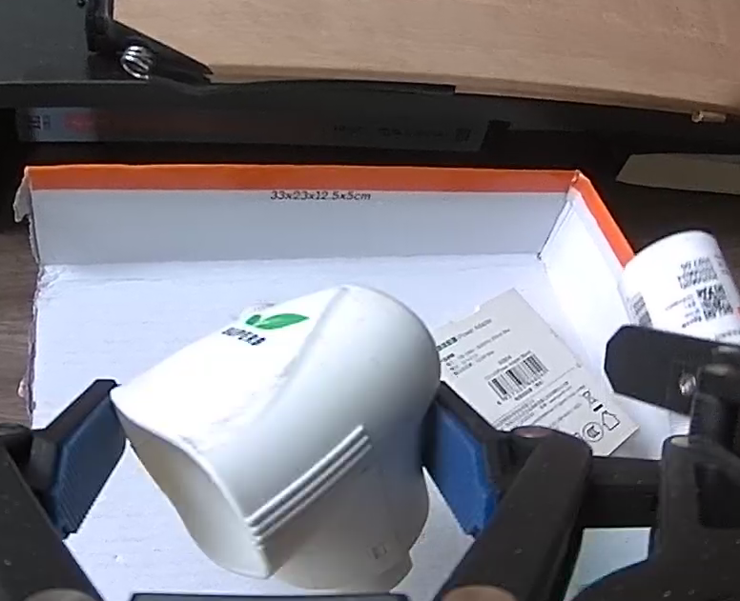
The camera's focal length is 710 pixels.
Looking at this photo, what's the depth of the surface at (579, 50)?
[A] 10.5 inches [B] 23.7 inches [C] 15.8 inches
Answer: A
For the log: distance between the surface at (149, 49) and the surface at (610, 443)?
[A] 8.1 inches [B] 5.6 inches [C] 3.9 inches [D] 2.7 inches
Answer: A
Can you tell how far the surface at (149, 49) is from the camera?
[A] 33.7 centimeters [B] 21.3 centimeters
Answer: B
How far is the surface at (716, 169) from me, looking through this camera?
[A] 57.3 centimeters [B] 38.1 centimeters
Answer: B
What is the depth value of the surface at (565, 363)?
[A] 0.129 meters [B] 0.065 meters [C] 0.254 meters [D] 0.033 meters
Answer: C
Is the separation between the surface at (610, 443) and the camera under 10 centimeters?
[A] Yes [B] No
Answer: B
